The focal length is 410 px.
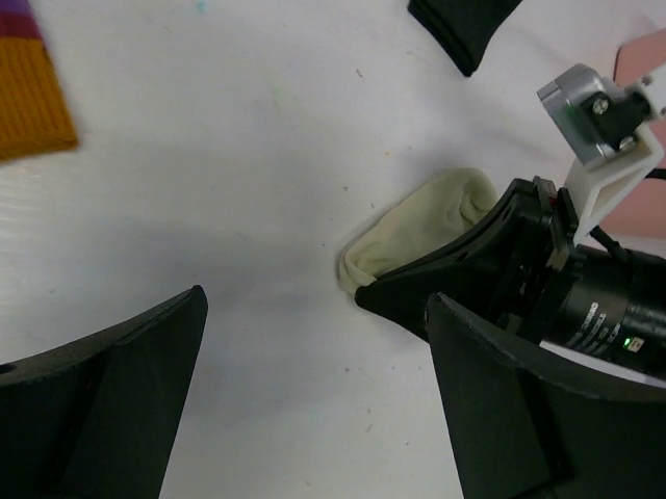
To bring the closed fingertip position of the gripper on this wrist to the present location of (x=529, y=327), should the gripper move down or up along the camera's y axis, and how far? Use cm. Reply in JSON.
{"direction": "down", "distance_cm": 2.0}

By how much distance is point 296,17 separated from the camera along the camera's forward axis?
0.24 m

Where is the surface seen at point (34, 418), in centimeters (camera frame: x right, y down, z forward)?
(-4.8, 2.7, 6.5)

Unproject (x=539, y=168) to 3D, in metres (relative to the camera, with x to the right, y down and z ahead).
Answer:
(0.201, -0.081, 0.391)

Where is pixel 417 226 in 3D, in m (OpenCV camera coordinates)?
(0.064, -0.019, 0.301)

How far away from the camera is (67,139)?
6.76 inches

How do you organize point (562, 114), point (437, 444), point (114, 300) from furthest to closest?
1. point (437, 444)
2. point (114, 300)
3. point (562, 114)

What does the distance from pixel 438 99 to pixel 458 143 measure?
0.130 feet

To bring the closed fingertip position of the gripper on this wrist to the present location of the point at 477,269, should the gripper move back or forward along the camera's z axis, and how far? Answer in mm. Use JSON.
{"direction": "forward", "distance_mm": 65}

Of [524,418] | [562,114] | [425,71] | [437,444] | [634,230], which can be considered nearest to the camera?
[524,418]

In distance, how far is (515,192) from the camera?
0.21 meters

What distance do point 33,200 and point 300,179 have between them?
136 mm

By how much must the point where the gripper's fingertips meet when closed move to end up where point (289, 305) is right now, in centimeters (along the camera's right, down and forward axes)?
(-2.0, 1.6, 10.7)

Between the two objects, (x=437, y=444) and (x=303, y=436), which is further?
(x=437, y=444)

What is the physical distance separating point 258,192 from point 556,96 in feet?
0.51

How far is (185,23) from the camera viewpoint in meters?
0.20

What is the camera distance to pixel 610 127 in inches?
6.65

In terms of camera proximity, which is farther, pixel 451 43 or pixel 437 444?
pixel 437 444

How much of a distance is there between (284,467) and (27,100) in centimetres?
24.7

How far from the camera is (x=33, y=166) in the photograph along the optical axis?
0.18 m

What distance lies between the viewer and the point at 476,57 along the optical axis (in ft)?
1.00

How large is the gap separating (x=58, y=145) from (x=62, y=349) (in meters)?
0.12

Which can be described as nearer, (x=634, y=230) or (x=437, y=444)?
(x=437, y=444)

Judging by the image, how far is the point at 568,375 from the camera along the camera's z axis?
0.246ft

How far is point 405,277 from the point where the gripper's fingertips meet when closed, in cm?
10.5

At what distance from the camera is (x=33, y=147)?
168 millimetres

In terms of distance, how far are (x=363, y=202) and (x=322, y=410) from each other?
0.15 metres
